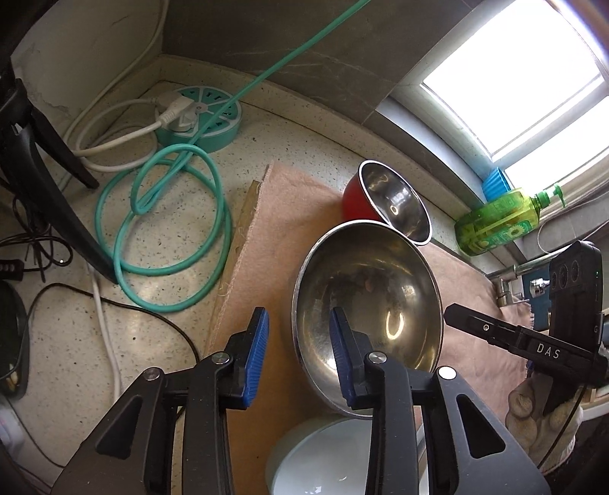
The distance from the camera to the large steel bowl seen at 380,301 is nineteen centimetres.
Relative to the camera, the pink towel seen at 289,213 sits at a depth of twenty-two centimetres.
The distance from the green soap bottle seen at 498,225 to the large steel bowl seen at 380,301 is thirty-seven centimetres.
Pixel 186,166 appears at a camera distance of twenty-three centimetres.
